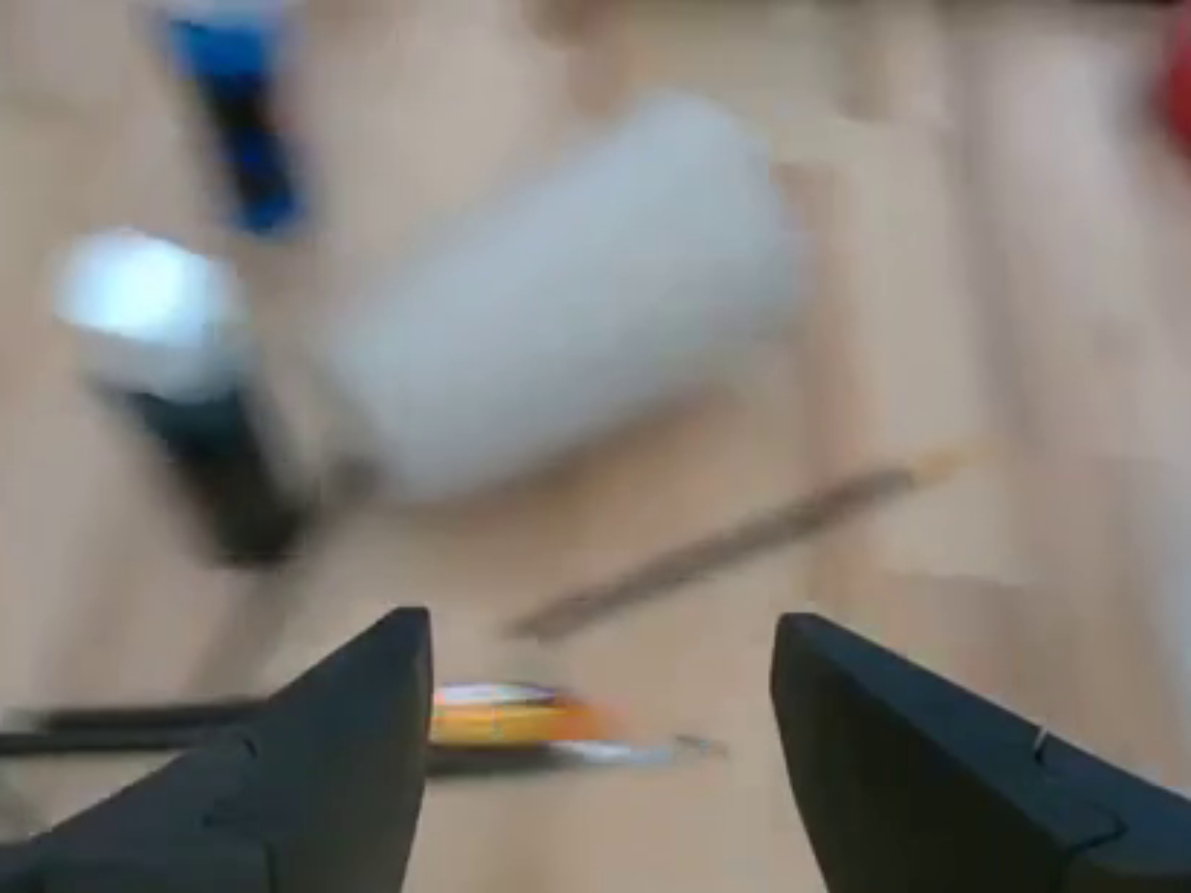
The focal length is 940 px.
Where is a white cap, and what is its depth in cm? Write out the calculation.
Pixel: (148, 293)
Edge pixels: (130, 388), (178, 245)
Size in pixels = sqrt((178 - 130)^2 + (388 - 245)^2) = 151 px
Physical size: about 3.2 cm
Distance = focal length * physical size / size in pixels = 940 * 3.2 / 151 = 19.9 cm
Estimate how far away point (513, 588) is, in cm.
26.9
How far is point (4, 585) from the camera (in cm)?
26.4
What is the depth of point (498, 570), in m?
0.271
